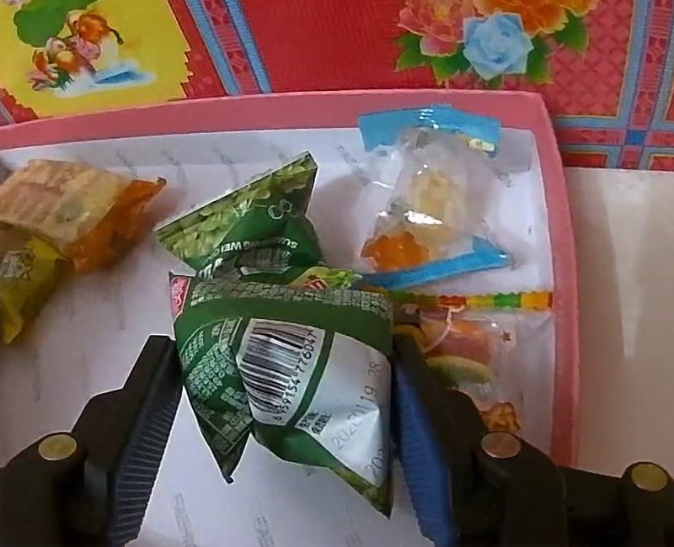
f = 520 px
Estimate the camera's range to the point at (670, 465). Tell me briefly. Maybe 117 millimeters.
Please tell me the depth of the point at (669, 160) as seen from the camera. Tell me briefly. Close to 173 millimeters.
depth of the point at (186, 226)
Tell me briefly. That's 162 millimeters.
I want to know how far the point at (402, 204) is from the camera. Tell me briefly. 161 millimeters, roughly.
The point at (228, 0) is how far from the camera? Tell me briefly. It's 153 millimeters away.
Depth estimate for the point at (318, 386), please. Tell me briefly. It's about 101 millimeters away.
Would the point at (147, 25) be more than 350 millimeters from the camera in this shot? nope
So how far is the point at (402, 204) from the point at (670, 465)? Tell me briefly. approx 116 millimeters
